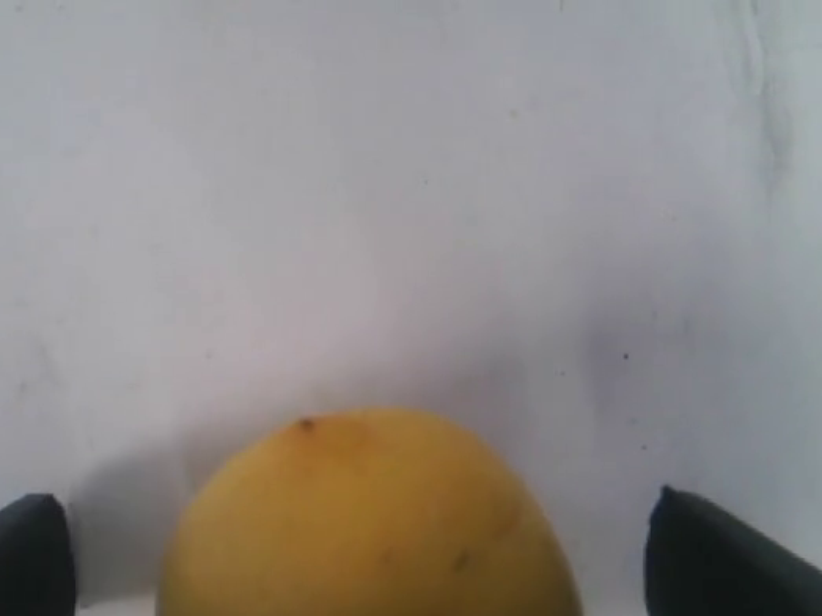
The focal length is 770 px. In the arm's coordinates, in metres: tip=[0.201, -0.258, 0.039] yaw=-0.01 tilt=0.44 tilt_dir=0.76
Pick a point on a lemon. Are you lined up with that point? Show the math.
Lemon: pixel (376, 590)
Going straight down, the gripper lands at: (360, 548)
Gap right in the image ≈ -0.011 m, ignoring height (the point only appears right of the landing spot because of the viewpoint)
Gap up in the image ≈ 0.008 m, ignoring height (the point only appears below the landing spot because of the viewpoint)
Image right, in the arm's axes = (cos(yaw), sin(yaw)) = (cos(-0.01), sin(-0.01)) = (1.000, -0.010)
Image up, in the arm's axes = (-sin(yaw), cos(yaw)) = (0.010, 1.000)
Move = gap right × image right + gap up × image up = -0.011 × (1.000, -0.010) + 0.008 × (0.010, 1.000) = (-0.011, 0.008) m
Goal = tip + move = (0.201, -0.258) + (-0.011, 0.008) = (0.190, -0.250) m
Length of the move = √((-0.011)² + 0.008²) = 0.014 m
Lined up (within 0.02 m)? 0.014 < 0.02, so yes
